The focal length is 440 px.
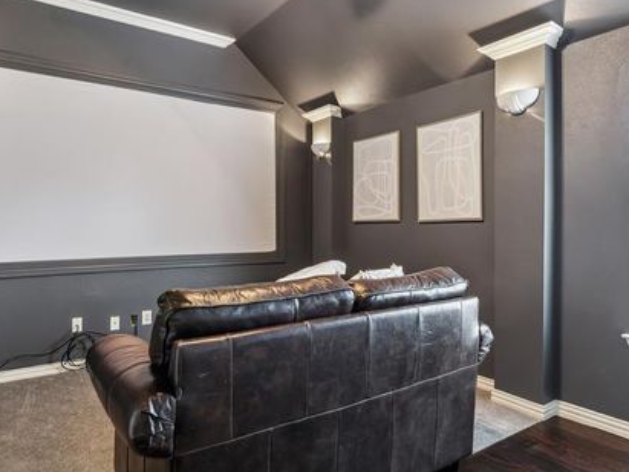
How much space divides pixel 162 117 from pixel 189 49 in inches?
28.3

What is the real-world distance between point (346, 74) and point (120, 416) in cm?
336

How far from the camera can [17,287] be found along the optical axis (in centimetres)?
349

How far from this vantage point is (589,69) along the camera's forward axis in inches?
98.6

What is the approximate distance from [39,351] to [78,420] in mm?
1088

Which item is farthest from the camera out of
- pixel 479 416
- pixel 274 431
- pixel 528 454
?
pixel 479 416

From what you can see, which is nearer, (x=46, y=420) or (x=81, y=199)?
(x=46, y=420)

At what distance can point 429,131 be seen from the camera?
353 cm

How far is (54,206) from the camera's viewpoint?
3.58m

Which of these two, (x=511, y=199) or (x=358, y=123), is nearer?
(x=511, y=199)

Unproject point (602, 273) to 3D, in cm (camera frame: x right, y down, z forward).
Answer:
(170, 22, 249)

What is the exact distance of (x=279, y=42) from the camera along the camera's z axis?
4002 mm

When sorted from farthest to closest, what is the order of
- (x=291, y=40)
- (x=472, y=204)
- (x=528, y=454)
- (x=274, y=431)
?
(x=291, y=40), (x=472, y=204), (x=528, y=454), (x=274, y=431)

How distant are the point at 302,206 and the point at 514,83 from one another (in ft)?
8.78

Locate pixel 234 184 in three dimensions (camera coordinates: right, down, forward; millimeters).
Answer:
(-783, -525, 4462)

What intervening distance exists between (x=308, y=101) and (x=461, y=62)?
6.03 feet

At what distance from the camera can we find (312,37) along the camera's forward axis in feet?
12.3

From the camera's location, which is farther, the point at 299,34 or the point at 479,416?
the point at 299,34

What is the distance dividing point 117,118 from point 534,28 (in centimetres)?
328

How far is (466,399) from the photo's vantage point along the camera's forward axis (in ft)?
6.72

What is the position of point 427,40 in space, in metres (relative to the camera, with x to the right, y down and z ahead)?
(0.84, -1.45, 3.13)

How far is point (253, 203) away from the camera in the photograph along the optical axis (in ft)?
15.0

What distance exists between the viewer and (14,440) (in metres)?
2.55
